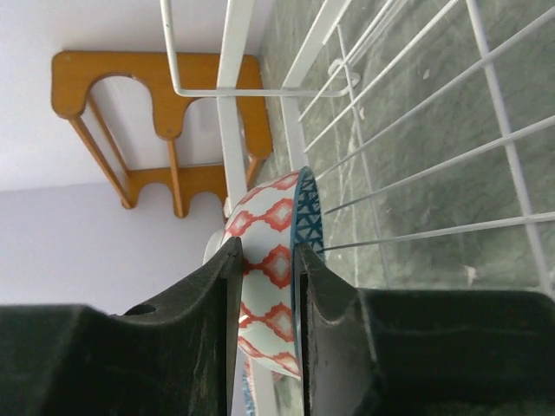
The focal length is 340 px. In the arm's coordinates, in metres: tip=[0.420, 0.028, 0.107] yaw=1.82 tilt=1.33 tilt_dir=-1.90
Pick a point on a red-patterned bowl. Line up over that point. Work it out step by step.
Red-patterned bowl: pixel (276, 217)
Spot straight below the gripper: (276, 243)
Gap right in the image: about -0.002 m
Gap up in the image: about 0.011 m
Image right, in the arm's axes = (cos(yaw), sin(yaw)) = (cos(1.82), sin(1.82)) = (-0.247, 0.969)
Image up, in the arm's axes = (-sin(yaw), cos(yaw)) = (-0.969, -0.247)
Move = gap right * image right + gap up * image up = -0.002 * (-0.247, 0.969) + 0.011 * (-0.969, -0.247) = (-0.010, -0.005) m
New position = tip + move = (0.420, 0.028) + (-0.010, -0.005) = (0.410, 0.023) m
Length of the move = sqrt((-0.010)^2 + (-0.005)^2) = 0.011 m
Lined up already (within 0.02 m)? 0.011 < 0.02, so yes
